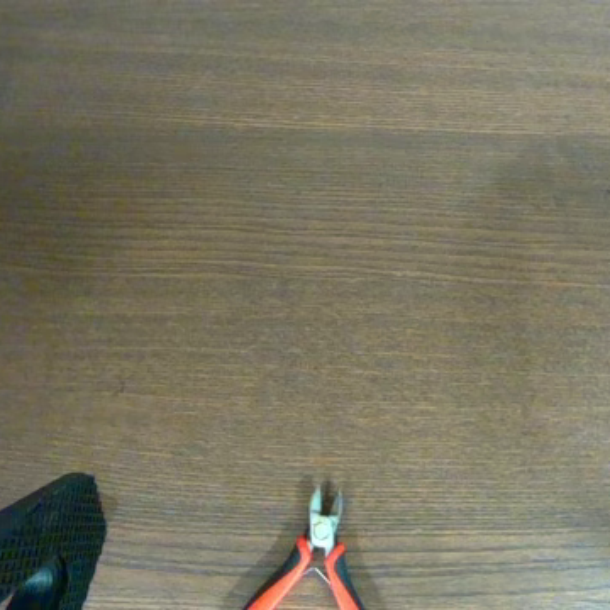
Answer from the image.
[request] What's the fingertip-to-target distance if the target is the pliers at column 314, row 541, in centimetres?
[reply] 20 cm
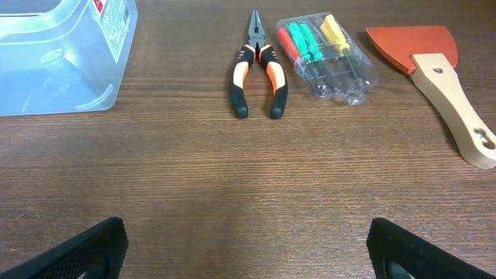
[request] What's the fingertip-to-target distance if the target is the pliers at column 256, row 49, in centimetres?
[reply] 23 cm
